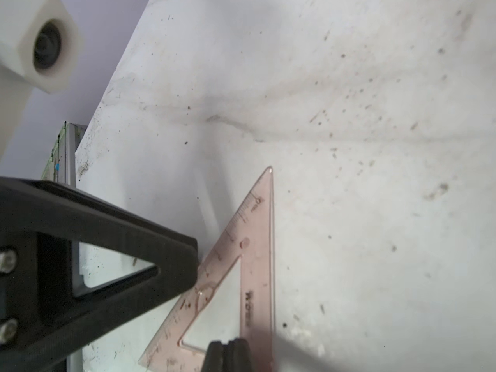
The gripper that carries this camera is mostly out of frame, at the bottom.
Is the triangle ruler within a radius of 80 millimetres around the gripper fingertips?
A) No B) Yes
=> B
